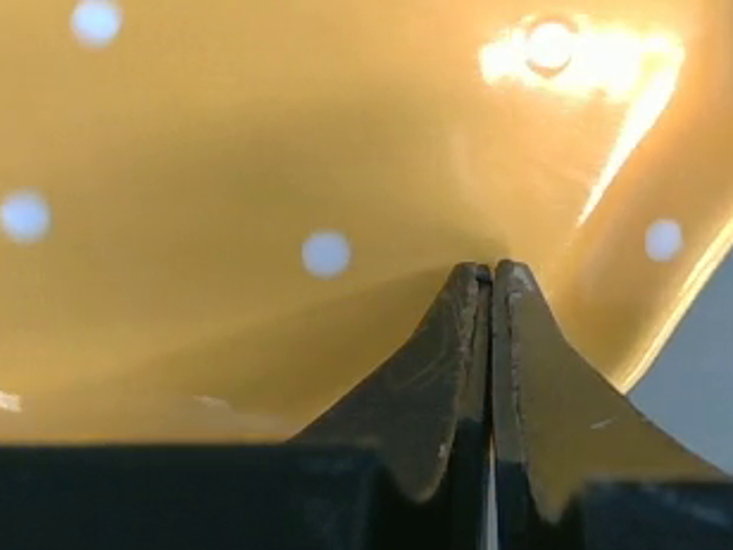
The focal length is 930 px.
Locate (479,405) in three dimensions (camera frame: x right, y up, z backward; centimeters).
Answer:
(1.1, -1.3, -9.4)

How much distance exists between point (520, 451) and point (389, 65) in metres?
0.08

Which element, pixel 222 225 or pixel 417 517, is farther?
pixel 222 225

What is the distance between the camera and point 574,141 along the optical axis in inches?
5.69

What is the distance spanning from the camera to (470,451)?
0.271 feet

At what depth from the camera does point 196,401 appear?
0.16 meters

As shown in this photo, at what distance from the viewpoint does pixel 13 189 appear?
148 millimetres

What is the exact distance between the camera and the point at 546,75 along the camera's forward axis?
0.14m

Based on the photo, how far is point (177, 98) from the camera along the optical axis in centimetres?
14.3

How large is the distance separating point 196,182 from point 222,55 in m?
0.02

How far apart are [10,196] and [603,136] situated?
92 millimetres

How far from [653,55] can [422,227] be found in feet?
0.15

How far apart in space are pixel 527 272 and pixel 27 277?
0.08 m

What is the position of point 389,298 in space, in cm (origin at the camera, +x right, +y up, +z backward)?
(0.4, -0.4, -15.2)

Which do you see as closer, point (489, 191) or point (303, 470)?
point (303, 470)

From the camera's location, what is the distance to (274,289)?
0.498 feet

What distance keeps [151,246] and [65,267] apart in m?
0.01

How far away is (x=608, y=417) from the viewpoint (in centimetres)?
8.6

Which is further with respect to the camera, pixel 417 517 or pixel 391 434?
pixel 391 434

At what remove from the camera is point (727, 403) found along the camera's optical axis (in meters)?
0.17

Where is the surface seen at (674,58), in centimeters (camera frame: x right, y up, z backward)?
(4.9, 3.4, -14.1)

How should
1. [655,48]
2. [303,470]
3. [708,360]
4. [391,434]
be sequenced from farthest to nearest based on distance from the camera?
1. [708,360]
2. [655,48]
3. [391,434]
4. [303,470]

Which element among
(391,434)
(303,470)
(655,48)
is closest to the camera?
(303,470)
